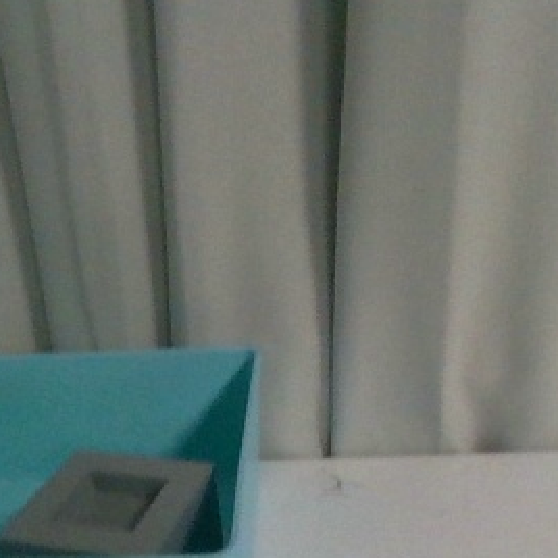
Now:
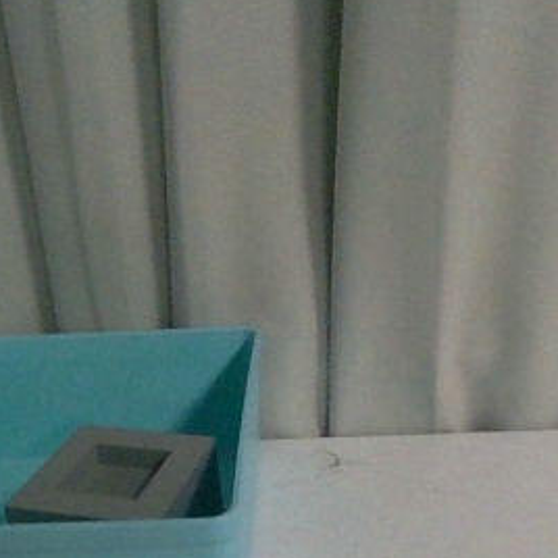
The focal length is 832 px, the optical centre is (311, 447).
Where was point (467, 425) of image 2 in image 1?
[472, 446]
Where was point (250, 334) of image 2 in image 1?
[251, 354]
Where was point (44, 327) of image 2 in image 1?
[38, 343]
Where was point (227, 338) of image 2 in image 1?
[227, 358]
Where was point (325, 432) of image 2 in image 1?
[328, 452]
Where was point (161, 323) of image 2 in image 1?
[158, 340]
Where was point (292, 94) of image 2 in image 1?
[294, 107]
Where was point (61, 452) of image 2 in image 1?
[54, 479]
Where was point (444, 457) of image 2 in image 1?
[450, 478]
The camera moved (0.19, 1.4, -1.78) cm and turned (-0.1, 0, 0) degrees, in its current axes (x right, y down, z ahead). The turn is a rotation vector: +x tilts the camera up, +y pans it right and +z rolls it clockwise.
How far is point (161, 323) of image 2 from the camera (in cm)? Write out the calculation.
Same point in image 1: (158, 340)
Lens distortion: small
Corrected for the turn = (158, 340) rotated by (0.1, 0, 0) degrees = (158, 339)
Disparity in y = 339 - 323 = 16 px
Pixels from centre = 339 - 447 = -108 px
Depth = (focal length * move down - pixels from centre * move ahead) / disparity = (832 * 1.4 - (-108) * (-1.78)) / 16 = (1164.8 - 192.24) / 16 = 972.56 / 16 = 60.8 cm
